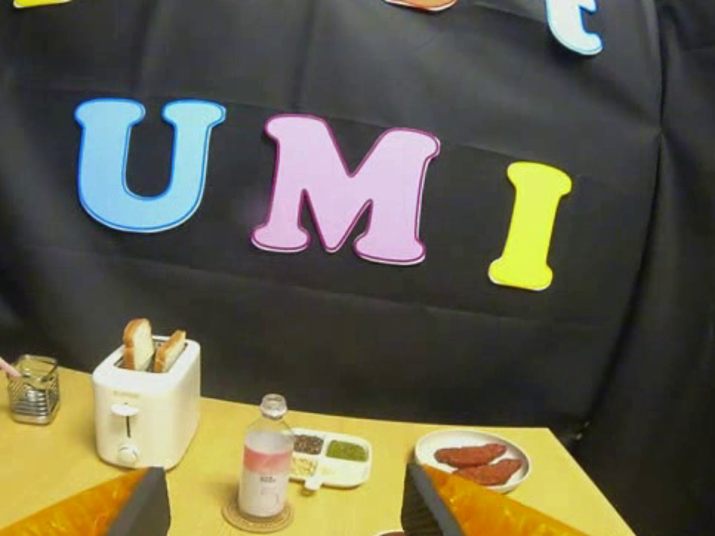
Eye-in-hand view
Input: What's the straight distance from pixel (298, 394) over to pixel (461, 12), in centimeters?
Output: 105.9 cm
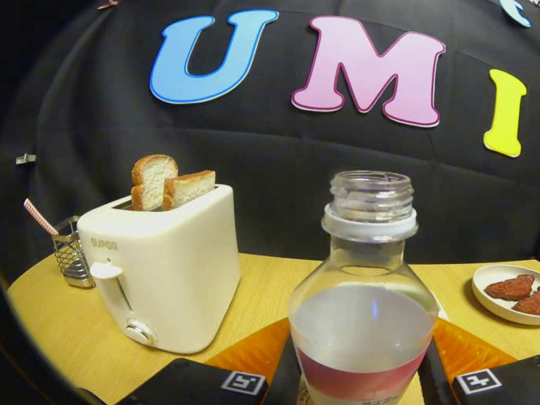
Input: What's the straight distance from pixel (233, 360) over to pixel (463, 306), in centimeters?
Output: 36.5 cm
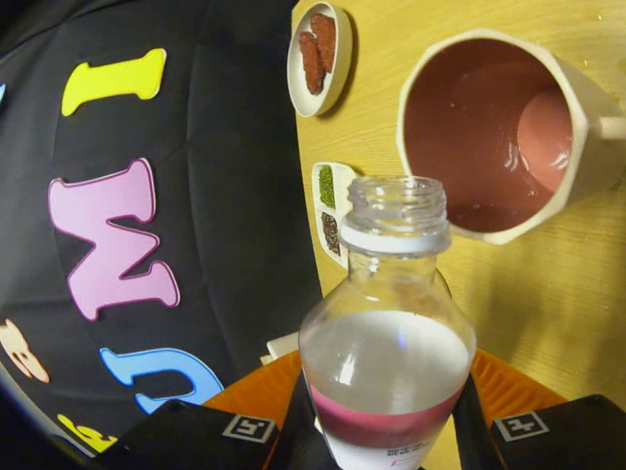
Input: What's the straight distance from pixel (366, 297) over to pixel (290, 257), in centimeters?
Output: 63.6 cm
